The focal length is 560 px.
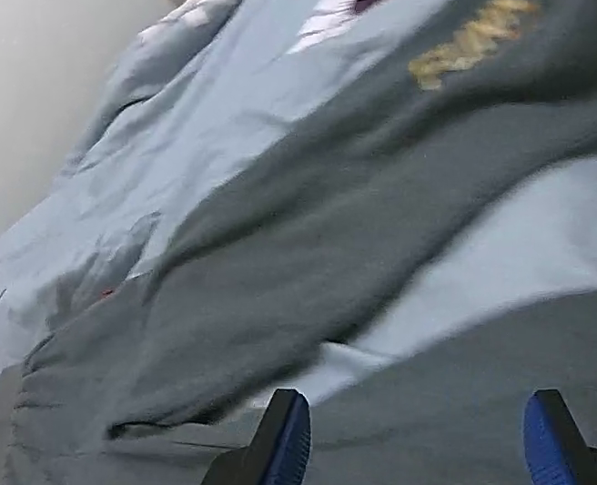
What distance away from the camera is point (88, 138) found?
3.058 feet

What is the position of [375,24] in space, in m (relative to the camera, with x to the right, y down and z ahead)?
(0.053, -0.166, 0.400)

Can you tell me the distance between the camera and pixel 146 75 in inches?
35.13

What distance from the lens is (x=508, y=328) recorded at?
0.694ft

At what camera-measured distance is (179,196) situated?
56.0 cm

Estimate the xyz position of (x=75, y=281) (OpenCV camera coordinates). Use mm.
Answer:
(-280, 46, 655)

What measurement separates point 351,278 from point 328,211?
0.170 ft

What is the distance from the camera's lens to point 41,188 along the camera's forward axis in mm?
1416

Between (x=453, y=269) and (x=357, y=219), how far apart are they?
0.087 metres

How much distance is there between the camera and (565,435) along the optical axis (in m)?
0.088

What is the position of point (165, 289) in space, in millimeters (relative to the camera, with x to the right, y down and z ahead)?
(-102, 35, 418)

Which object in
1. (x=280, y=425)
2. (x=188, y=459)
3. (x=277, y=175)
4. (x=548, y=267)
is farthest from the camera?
(x=277, y=175)

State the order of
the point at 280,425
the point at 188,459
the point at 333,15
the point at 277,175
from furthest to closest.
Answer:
the point at 333,15 → the point at 277,175 → the point at 188,459 → the point at 280,425

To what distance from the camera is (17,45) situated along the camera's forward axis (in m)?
1.309

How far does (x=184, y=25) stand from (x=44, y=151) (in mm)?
734

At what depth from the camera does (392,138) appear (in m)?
0.327

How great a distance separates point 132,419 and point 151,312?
91mm

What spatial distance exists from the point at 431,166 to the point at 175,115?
581mm

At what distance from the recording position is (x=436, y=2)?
367 millimetres

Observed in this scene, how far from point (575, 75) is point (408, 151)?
11.2cm

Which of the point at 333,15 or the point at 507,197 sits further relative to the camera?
the point at 333,15

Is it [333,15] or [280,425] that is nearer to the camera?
[280,425]

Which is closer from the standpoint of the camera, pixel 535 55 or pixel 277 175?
pixel 535 55
